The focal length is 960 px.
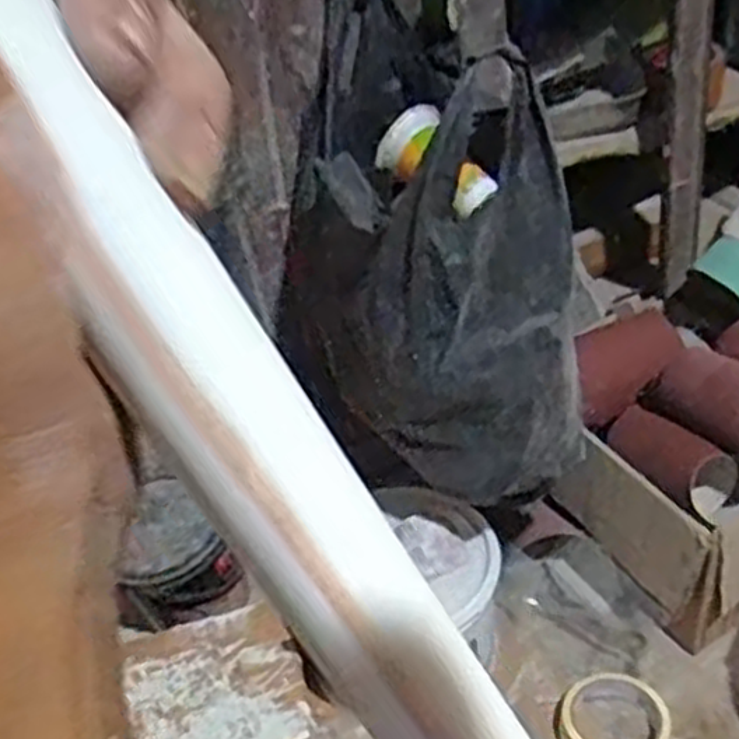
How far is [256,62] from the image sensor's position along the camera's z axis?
0.832 meters

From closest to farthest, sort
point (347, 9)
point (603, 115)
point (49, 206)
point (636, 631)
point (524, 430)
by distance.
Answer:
point (49, 206) → point (524, 430) → point (347, 9) → point (636, 631) → point (603, 115)

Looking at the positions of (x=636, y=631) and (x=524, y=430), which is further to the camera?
(x=636, y=631)

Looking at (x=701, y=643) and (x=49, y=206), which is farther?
(x=701, y=643)

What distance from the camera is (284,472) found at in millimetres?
135

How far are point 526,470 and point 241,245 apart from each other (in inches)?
13.57

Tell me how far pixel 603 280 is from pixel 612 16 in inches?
11.39

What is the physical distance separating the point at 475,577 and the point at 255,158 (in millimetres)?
409

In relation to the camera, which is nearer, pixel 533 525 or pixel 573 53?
pixel 533 525

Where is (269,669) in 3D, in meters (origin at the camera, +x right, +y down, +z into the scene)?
(-0.086, 0.260, 0.823)

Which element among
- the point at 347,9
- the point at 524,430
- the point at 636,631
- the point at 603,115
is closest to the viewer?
the point at 524,430

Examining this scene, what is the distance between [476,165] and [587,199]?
41.3 centimetres

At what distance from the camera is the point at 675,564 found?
811mm

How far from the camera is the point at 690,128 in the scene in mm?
957

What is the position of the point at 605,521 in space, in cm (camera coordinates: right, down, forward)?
(22.3, 14.3, 88.2)

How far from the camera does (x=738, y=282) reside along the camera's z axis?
0.902 m

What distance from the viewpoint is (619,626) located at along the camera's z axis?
2.980 feet

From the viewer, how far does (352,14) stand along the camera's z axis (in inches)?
32.21

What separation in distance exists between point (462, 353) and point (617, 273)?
0.559 m

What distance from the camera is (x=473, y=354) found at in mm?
689

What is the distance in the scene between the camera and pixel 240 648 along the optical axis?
0.847m

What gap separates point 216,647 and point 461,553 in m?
0.233

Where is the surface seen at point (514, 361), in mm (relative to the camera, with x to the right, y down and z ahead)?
(107, -5, 701)
